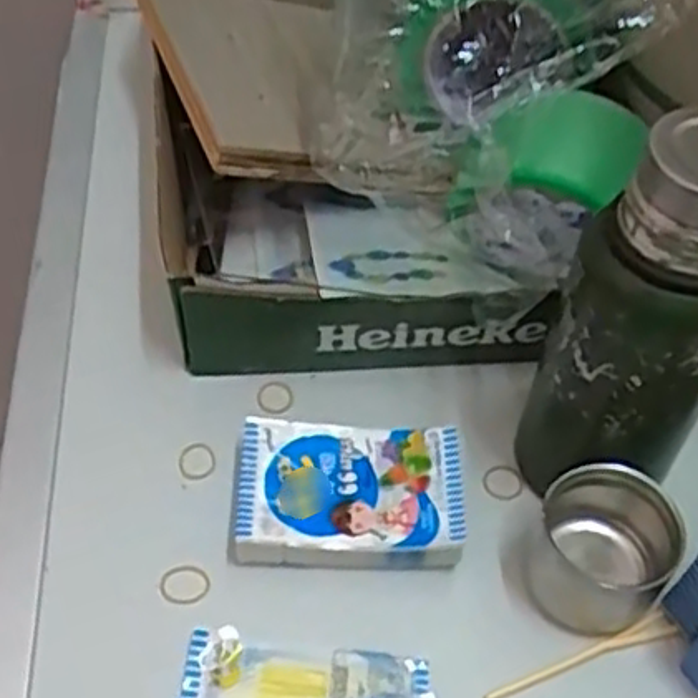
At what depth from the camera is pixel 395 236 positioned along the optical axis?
1.927 ft

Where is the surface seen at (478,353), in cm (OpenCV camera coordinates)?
(7.0, 0.3, 53.3)

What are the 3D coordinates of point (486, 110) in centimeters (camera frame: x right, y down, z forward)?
(6.3, -11.0, 45.8)

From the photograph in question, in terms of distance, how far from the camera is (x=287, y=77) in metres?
0.580

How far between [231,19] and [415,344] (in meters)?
0.242

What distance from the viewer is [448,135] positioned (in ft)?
1.528

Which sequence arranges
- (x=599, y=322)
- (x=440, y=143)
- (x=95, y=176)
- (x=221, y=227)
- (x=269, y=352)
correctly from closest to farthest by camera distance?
1. (x=599, y=322)
2. (x=440, y=143)
3. (x=269, y=352)
4. (x=221, y=227)
5. (x=95, y=176)

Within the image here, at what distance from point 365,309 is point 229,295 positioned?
0.067 meters

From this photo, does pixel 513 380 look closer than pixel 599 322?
No

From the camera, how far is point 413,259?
0.563m

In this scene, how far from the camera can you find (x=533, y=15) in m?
0.484

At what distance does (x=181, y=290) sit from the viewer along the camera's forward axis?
483 millimetres

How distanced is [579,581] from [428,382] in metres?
0.151

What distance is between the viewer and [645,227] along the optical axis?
1.239ft

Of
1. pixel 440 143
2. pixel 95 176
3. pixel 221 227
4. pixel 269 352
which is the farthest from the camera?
pixel 95 176

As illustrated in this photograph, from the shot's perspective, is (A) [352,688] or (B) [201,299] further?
(B) [201,299]

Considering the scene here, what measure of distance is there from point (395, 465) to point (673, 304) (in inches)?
6.34

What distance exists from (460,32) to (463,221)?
9.0cm

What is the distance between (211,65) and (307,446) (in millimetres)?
235

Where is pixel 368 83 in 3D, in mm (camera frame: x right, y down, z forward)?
(10, -127, 478)

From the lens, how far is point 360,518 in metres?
0.458

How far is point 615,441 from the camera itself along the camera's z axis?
0.460 m
